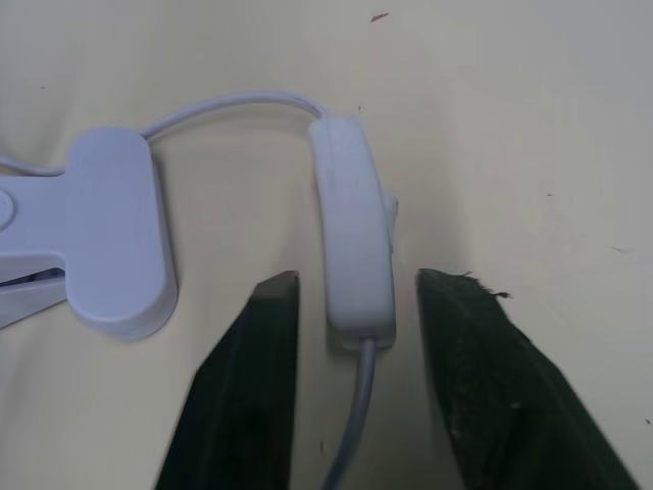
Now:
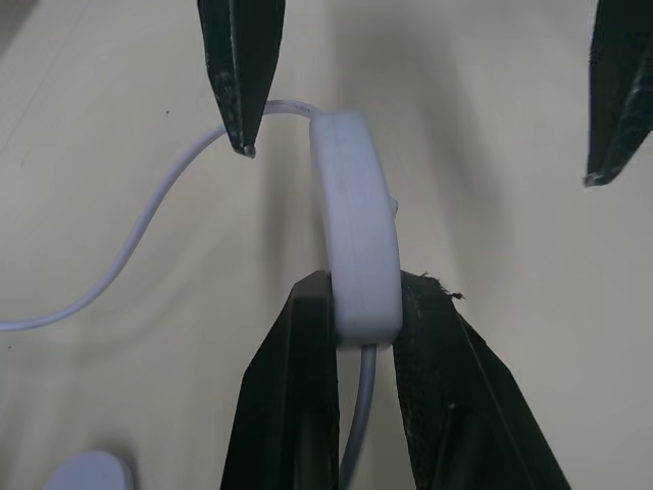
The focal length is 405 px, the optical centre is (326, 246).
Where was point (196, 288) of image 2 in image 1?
[228, 30]
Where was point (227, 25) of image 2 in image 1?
moved
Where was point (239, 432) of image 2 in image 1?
on the gripper
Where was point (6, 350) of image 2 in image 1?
[29, 96]
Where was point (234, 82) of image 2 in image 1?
moved
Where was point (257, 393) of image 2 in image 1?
on the gripper
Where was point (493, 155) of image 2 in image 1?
out of view
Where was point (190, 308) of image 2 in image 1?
[220, 47]
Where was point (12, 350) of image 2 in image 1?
[35, 95]
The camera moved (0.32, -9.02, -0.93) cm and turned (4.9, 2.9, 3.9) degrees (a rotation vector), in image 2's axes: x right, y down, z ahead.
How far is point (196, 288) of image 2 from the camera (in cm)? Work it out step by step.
In image 1: (228, 30)
Lens distortion: small
With the camera's turn undone = (228, 30) rotated by (-4.9, -2.9, -3.9) degrees = (197, 77)
Shift in y = 77 - 288 = -211 px
Pixels from centre = 77 - 246 = -169 px
Depth = (focal length · move down - pixels from centre · move ahead) / shift = (405 · (-9.02) - (-169) · (-0.93)) / (-211) = (-3653.1 - 157.17) / (-211) = -3810.27 / (-211) = 18.1 cm
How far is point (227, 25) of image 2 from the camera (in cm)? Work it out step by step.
In image 1: it moved, so can't triangulate
Depth by eye ≈ 8.1 cm
